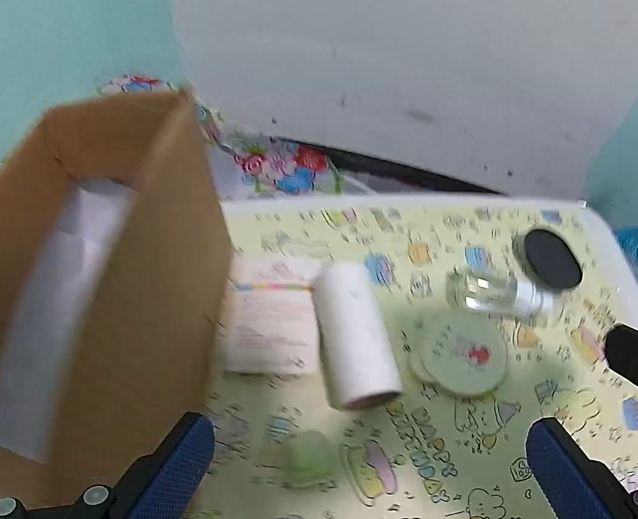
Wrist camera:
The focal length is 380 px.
(1) depth of the spot at pixel 326,230
Use centimetres. Just the number.
Solution: 35.5
(2) Give a pixel on the white roll, and its distance along the optical axis in centimetres.
Solution: 356,346, 26.4 cm
(3) Tell me the distance from the camera to the spot at pixel 448,118. Use centimetres. Just the number.
Solution: 52.0
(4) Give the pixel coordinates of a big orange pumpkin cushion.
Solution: not visible
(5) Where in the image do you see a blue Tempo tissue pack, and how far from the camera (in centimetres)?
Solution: not in the image
